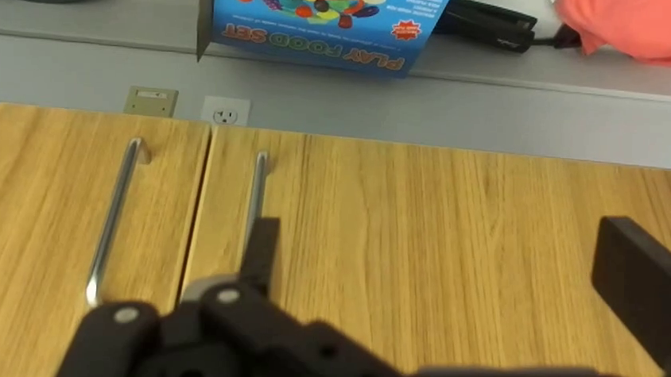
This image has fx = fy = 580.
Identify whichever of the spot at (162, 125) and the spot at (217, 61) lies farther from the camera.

The spot at (217, 61)

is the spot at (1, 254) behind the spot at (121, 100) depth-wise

No

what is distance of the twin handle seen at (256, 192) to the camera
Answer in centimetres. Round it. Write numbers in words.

Thirty-four centimetres

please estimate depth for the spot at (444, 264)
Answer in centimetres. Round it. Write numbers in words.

Thirty-six centimetres

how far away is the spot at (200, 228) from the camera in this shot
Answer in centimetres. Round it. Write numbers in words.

Thirty-five centimetres

